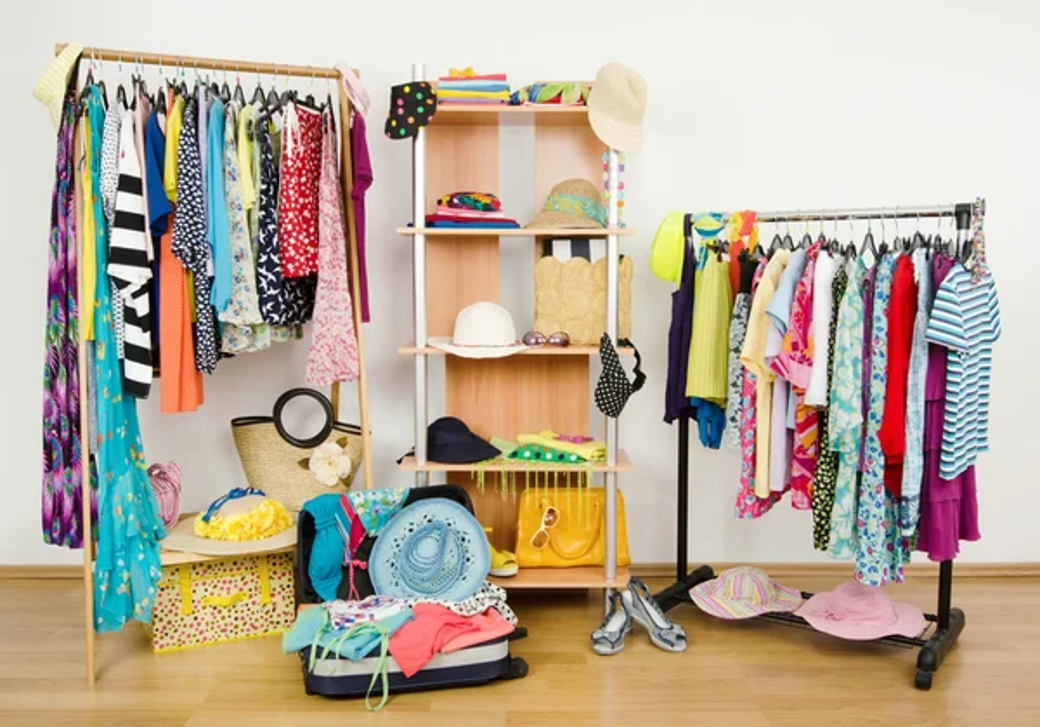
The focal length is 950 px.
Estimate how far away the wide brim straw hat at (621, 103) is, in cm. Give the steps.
Endpoints: (619, 62), (619, 152)
Physical span ~ 28.8 cm
Apparent span = 152 - 62 = 90 px
Depth = focal length * physical span / apparent span = 950 * 28.8 / 90 = 304.0 cm
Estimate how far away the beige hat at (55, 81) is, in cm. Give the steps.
Endpoints: (80, 44), (54, 129)
Physical span ~ 25.5 cm
Apparent span = sqrt((80 - 54)**2 + (129 - 44)**2) = 89 px
Depth = focal length * physical span / apparent span = 950 * 25.5 / 89 = 272.2 cm
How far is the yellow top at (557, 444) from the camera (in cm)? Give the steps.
Endpoints: (518, 436), (605, 452)
Physical span ~ 30.7 cm
Apparent span = sqrt((605 - 518)**2 + (452 - 436)**2) = 88 px
Depth = focal length * physical span / apparent span = 950 * 30.7 / 88 = 331.4 cm
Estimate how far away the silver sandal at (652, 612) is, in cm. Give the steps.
Endpoints: (627, 583), (684, 651)
Physical span ~ 28.6 cm
Apparent span = sqrt((684 - 627)**2 + (651 - 583)**2) = 89 px
Depth = focal length * physical span / apparent span = 950 * 28.6 / 89 = 305.3 cm
